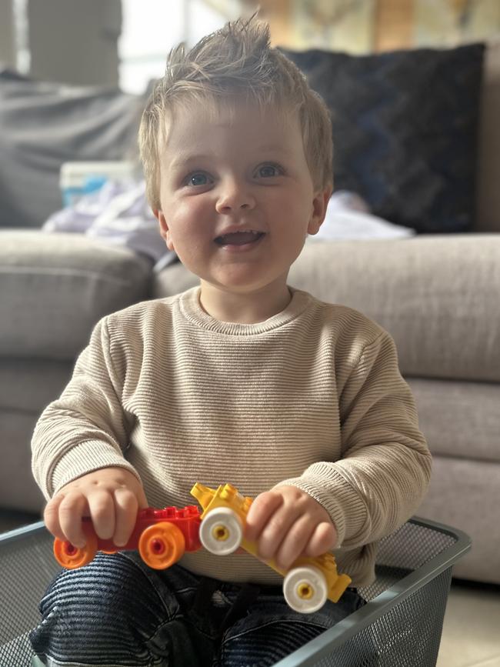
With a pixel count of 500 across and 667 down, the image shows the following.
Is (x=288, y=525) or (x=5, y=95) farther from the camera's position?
(x=5, y=95)

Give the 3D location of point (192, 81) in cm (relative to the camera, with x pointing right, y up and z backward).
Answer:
(-5, 22, -67)

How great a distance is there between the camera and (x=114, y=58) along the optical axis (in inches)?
134

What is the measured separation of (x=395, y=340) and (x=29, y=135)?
3.86 feet

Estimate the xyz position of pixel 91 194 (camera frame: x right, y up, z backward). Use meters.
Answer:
(-0.34, 0.30, -1.61)

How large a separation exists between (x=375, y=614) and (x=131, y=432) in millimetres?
298

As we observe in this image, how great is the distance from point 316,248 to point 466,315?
0.80 feet

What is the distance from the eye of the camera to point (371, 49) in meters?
4.59

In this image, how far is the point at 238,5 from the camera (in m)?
4.96

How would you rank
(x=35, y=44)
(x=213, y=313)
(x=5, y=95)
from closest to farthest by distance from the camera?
(x=213, y=313) → (x=5, y=95) → (x=35, y=44)

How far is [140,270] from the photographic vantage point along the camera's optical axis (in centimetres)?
120

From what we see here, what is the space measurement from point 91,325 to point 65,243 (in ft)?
0.58

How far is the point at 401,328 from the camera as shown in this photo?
1010 millimetres

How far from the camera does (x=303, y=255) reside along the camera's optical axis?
1.08m

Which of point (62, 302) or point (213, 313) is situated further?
point (62, 302)

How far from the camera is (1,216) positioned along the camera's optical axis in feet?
5.83

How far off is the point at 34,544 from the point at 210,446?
22 cm

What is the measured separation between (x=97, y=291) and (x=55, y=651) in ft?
2.03

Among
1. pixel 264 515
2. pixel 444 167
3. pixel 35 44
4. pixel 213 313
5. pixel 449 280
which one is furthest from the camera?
pixel 35 44

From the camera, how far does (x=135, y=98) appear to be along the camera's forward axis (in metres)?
1.83

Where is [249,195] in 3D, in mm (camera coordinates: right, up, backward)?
(0, 119, -650)

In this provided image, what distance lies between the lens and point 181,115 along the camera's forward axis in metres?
0.67
